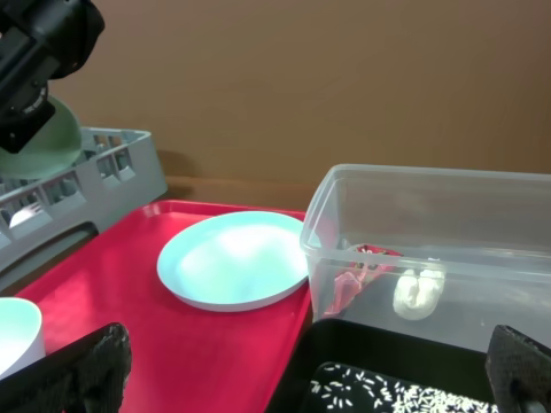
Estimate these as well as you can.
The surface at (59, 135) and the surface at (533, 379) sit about 496 mm from each other.
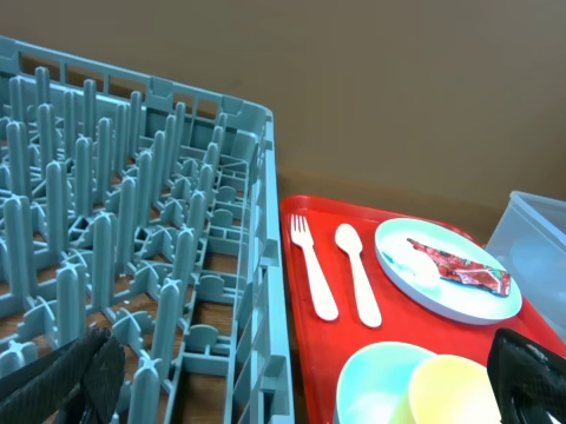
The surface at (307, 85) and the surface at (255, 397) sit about 483 mm from each other.
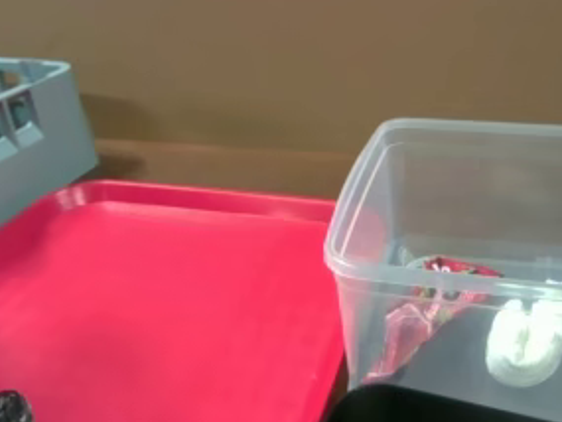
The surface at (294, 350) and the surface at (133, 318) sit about 113 mm from each other.
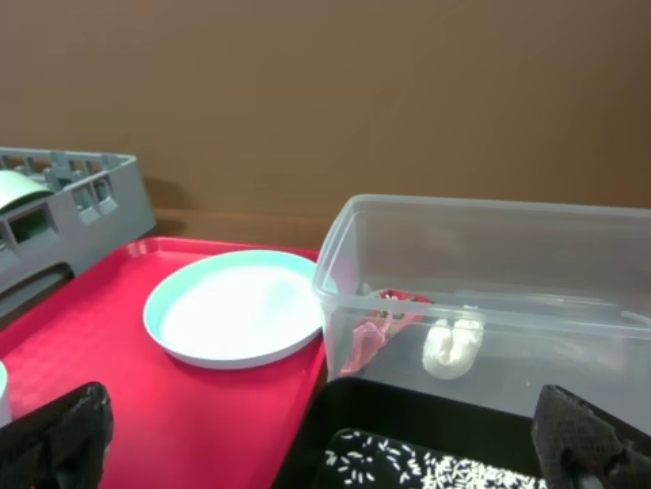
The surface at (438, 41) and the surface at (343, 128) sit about 154 mm from each other.
